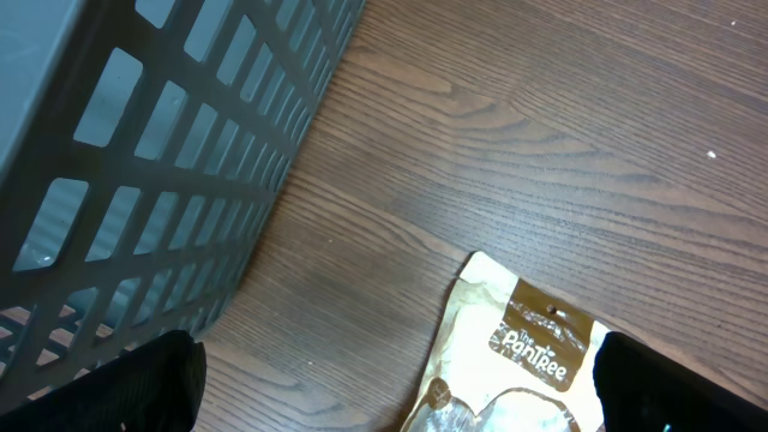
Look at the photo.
- the snack bag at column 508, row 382 ahead of fingertips along the approach axis: 14cm
- the snack bag sideways correction: 9cm to the right
